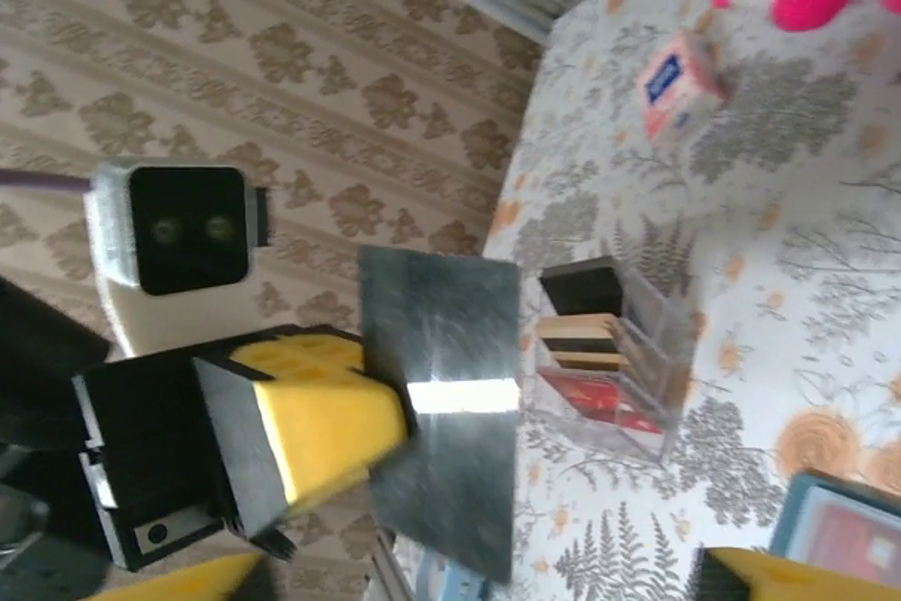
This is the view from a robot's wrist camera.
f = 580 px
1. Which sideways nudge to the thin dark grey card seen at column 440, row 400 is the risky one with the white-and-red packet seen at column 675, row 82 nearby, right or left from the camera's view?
right
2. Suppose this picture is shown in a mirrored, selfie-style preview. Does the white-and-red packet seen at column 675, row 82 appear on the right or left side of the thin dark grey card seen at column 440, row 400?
left
